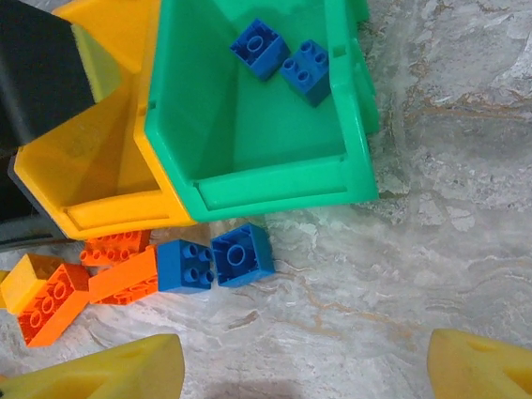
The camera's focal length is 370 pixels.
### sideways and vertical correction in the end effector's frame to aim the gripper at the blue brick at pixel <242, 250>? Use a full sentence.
The sideways and vertical offset from the gripper's axis to the blue brick at pixel <242, 250> is 0.039 meters left and 0.053 meters down.

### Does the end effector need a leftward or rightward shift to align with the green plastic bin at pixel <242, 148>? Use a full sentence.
Aligning the TCP with the green plastic bin requires a shift to the left.

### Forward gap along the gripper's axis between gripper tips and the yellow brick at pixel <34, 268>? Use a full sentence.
Along the gripper's pointing direction, the yellow brick at pixel <34, 268> lies ahead of the fingertips by 0.179 meters.

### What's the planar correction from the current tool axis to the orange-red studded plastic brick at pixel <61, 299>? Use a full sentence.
The alignment correction needed for the orange-red studded plastic brick at pixel <61, 299> in the gripper's frame is 0.192 meters left and 0.116 meters down.

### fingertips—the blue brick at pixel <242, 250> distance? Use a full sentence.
The Euclidean distance from the gripper fingertips to the blue brick at pixel <242, 250> is 0.150 meters.

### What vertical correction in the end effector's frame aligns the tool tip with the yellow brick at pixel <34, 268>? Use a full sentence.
The up/down move of the end effector in its own frame that lines it up with the yellow brick at pixel <34, 268> is 0.097 meters down.

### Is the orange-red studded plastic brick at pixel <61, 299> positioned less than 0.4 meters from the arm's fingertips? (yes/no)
Yes

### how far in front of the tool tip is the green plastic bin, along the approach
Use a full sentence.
For the fingertips to be even with the green plastic bin, the arm must advance 0.197 meters.

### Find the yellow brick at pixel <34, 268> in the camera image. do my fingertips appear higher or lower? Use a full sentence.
The fingertips are lower in the camera image.

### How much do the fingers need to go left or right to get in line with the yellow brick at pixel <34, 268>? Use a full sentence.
Centering the tool tip on the yellow brick at pixel <34, 268> calls for a sideways translation of 0.218 meters left.

